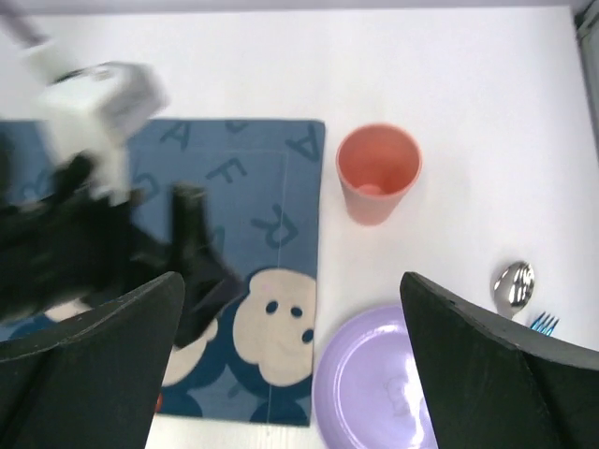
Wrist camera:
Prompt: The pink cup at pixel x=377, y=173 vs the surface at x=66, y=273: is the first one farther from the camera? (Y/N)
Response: Y

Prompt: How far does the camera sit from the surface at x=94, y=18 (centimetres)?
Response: It's roughly 66.0 centimetres from the lens.

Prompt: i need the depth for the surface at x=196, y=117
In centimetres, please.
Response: 56.7 centimetres, roughly.

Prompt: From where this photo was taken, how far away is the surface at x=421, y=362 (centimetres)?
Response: Maybe 12.5 centimetres.

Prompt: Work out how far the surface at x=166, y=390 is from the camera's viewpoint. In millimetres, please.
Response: About 446 millimetres.

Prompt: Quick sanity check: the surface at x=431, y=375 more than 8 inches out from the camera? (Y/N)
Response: N

